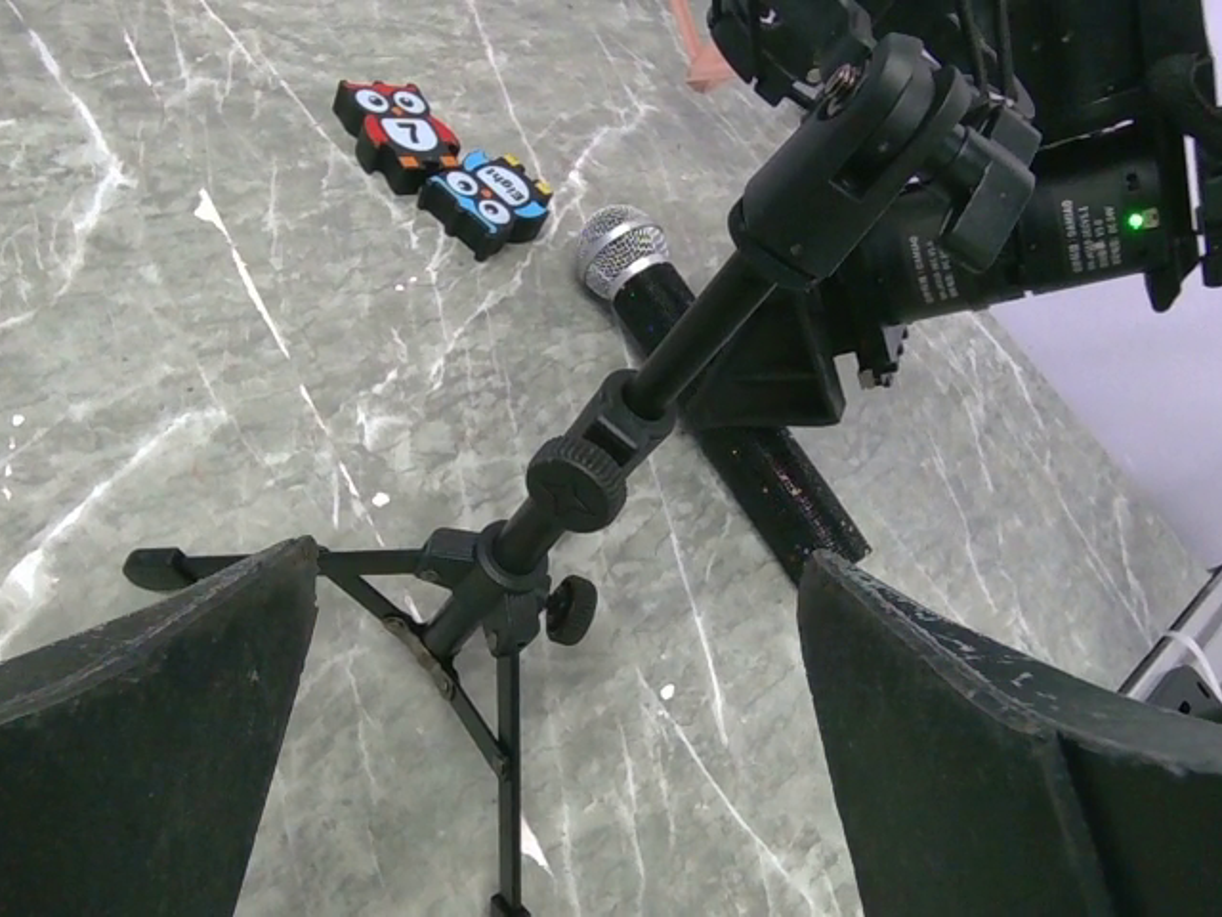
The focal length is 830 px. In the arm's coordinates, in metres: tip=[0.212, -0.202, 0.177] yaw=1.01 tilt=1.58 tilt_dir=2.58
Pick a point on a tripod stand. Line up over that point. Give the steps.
Tripod stand: at (892, 113)
Where the gripper would land: (334, 809)
Error right in the image: about 0.016 m
Error up in the image: about 0.037 m
Image right, in the arm's axes = (cos(yaw), sin(yaw)) = (cos(1.01), sin(1.01)) = (0.532, 0.847)
Image up, in the arm's axes = (-sin(yaw), cos(yaw)) = (-0.847, 0.532)
Move = error right * image right + error up * image up = 0.016 * (0.532, 0.847) + 0.037 * (-0.847, 0.532) = (-0.023, 0.033) m
Target = tip + move = (0.212, -0.202) + (-0.023, 0.033) = (0.189, -0.169) m
Distance to move = sqrt((-0.023)^2 + 0.033^2) = 0.040 m
Already lined up (within 0.02 m)? 0.040 >= 0.02, so no
